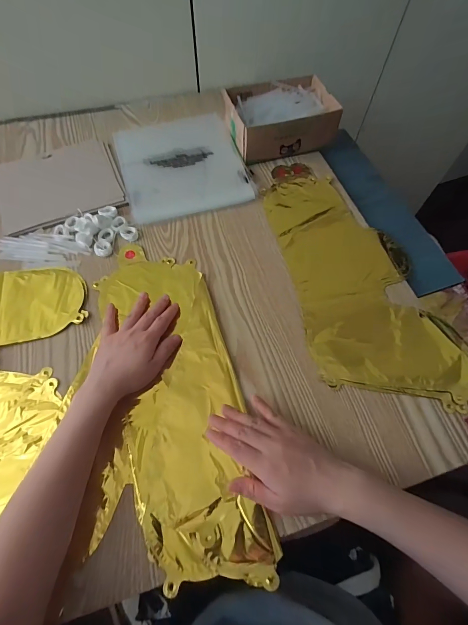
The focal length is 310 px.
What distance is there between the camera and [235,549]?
0.313 m

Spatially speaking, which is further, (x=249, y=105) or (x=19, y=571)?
(x=249, y=105)

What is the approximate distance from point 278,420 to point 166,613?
298mm

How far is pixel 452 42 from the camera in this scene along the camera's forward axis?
1188 millimetres

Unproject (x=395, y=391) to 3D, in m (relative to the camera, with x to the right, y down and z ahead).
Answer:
(0.205, 0.100, 0.396)

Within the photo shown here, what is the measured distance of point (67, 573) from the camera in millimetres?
308

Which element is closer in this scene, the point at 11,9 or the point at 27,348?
the point at 27,348

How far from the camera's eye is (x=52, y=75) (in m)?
0.728

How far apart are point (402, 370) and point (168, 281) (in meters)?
0.346

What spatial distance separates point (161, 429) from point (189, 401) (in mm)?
44

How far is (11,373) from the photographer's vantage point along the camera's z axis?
402mm

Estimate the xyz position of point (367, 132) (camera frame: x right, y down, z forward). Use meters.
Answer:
(0.680, -0.912, 1.588)

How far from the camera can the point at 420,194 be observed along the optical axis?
4.627ft

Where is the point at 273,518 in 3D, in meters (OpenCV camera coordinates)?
(0.042, 0.217, 0.329)

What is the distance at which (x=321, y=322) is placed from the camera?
435mm

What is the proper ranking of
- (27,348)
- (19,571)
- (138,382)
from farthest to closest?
(27,348) → (138,382) → (19,571)

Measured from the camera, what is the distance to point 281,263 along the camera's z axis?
484 mm

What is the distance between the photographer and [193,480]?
34.5 cm

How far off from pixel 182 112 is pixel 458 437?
745mm

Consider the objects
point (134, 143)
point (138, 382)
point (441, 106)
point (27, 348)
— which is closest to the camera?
point (138, 382)

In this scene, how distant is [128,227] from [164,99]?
39.4 cm

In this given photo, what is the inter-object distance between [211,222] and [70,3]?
636mm
